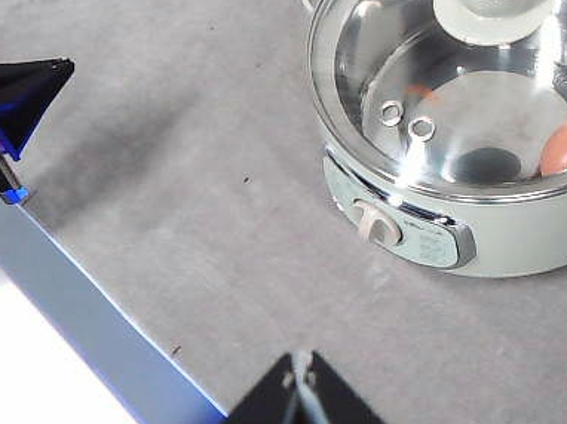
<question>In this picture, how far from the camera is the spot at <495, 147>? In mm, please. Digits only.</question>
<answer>501</answer>
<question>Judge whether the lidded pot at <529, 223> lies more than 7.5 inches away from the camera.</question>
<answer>yes</answer>
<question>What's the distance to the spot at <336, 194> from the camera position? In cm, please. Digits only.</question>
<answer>48</answer>
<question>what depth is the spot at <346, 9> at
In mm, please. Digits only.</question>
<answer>481</answer>
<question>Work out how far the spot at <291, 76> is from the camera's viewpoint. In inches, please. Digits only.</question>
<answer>25</answer>
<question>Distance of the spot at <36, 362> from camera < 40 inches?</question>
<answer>yes</answer>
